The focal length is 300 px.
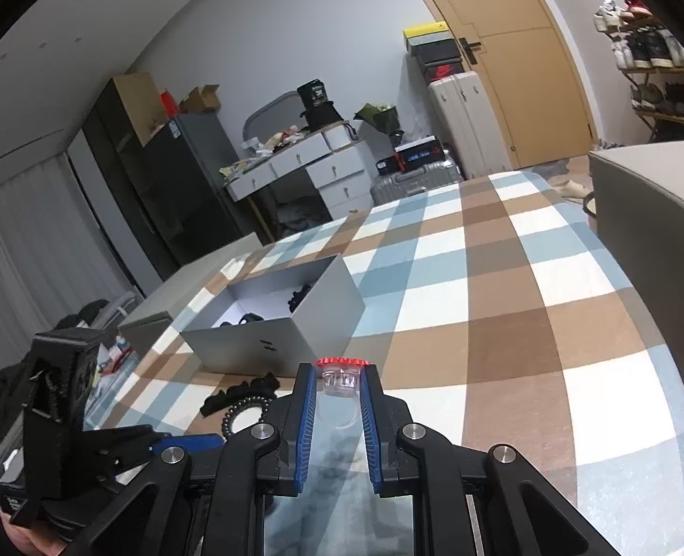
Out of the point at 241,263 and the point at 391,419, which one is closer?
the point at 391,419

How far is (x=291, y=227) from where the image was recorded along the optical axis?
213.1 cm

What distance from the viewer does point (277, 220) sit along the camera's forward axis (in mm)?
2233

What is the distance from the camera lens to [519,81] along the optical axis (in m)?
1.463

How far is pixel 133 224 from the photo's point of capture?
7.930 ft

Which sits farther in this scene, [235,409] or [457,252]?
[457,252]

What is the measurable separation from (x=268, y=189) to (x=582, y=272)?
2.397 meters

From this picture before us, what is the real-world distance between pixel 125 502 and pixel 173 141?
2388 mm

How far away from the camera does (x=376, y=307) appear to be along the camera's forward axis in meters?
0.294

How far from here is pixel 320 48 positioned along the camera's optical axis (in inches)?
66.11

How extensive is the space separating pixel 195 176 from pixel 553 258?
2243 millimetres

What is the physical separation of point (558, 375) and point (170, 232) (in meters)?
2.810

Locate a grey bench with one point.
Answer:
(658,212)

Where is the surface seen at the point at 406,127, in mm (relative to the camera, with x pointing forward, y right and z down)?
(1885, 451, -1071)

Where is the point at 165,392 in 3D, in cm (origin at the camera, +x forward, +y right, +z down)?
(33.1, -24.0, 15.1)

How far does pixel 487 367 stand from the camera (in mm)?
170

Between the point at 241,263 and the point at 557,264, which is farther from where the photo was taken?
the point at 241,263

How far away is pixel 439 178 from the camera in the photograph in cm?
135.9

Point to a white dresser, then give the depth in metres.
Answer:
(310, 167), 1.748 metres
